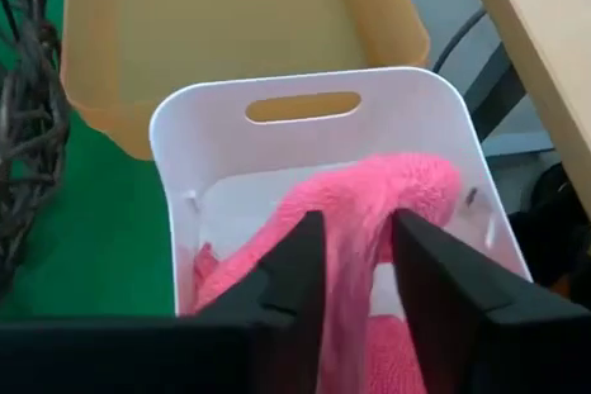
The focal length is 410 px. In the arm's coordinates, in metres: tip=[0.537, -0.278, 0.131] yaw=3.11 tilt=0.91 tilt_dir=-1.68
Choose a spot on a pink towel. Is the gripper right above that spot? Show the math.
Pink towel: pixel (354, 197)
Spot straight below the gripper: (353, 234)
Gap right in the picture ≈ 0.001 m
Gap up in the picture ≈ 0.011 m
Picture right, in the arm's axes = (cos(yaw), sin(yaw)) = (cos(3.11), sin(3.11)) = (-1.000, 0.032)
Picture up, in the arm's axes = (-sin(yaw), cos(yaw)) = (-0.032, -1.000)
Move = gap right × picture right + gap up × picture up = 0.001 × (-1.000, 0.032) + 0.011 × (-0.032, -1.000) = (-0.001, -0.011) m
Target = tip + move = (0.537, -0.278) + (-0.001, -0.011) = (0.536, -0.289) m
Length of the move = √((-0.001)² + (-0.011)²) = 0.011 m
Lined up (within 0.02 m)? 0.011 < 0.02, so yes
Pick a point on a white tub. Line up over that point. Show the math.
White tub: pixel (216, 128)
Spot straight below the gripper: (353, 234)
Gap right in the picture ≈ -0.053 m
Gap up in the picture ≈ 0.079 m
Picture right, in the arm's axes = (cos(yaw), sin(yaw)) = (cos(3.11), sin(3.11)) = (-1.000, 0.032)
Picture up, in the arm's axes = (-sin(yaw), cos(yaw)) = (-0.032, -1.000)
Move = gap right × picture right + gap up × picture up = -0.053 × (-1.000, 0.032) + 0.079 × (-0.032, -1.000) = (0.050, -0.081) m
Target = tip + move = (0.537, -0.278) + (0.050, -0.081) = (0.587, -0.359) m
Length of the move = √(0.050² + (-0.081)²) = 0.095 m
Lined up already (within 0.02 m)? 0.095 ≥ 0.02, so no
